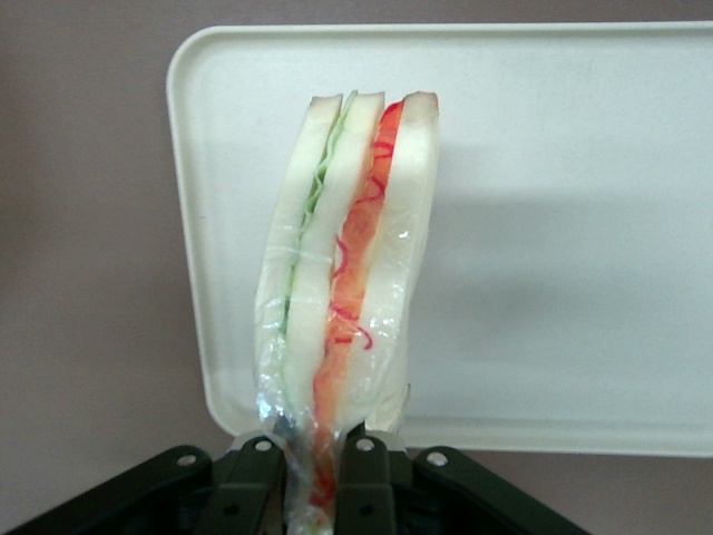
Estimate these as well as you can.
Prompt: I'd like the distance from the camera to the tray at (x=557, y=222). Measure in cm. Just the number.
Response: 26.2

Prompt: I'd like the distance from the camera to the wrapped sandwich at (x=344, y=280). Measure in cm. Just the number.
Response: 13.3

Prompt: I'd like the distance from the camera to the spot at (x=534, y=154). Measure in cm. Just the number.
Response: 25.0

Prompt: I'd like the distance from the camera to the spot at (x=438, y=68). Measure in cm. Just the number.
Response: 23.9

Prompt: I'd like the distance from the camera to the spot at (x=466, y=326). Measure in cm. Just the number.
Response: 28.7

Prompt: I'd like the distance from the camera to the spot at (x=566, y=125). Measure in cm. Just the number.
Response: 24.4

